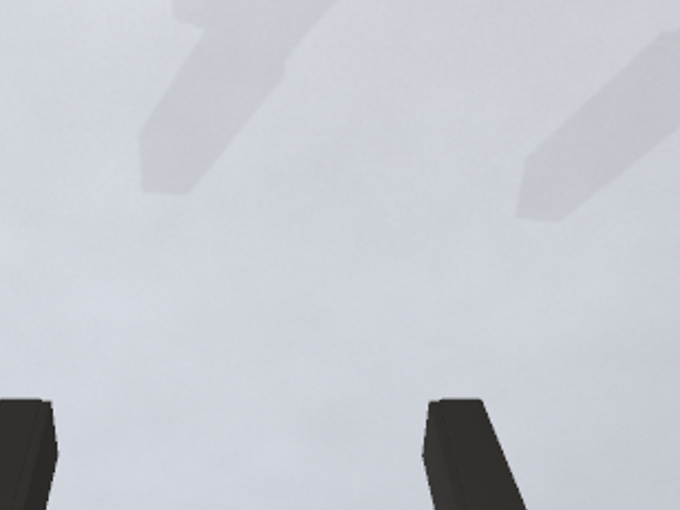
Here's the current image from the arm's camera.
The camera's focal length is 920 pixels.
Operator: From the camera, how far is the spot at (548,202)?
(A) 2.2 inches
(B) 3.9 inches
(C) 6.8 inches
Robot: C
Operator: From the camera, how far is the spot at (577,120)?
(A) 13.3 inches
(B) 6.4 inches
Robot: B
Operator: From the camera, how far is the spot at (561,398)?
(A) 3.7 inches
(B) 7.8 inches
Robot: B
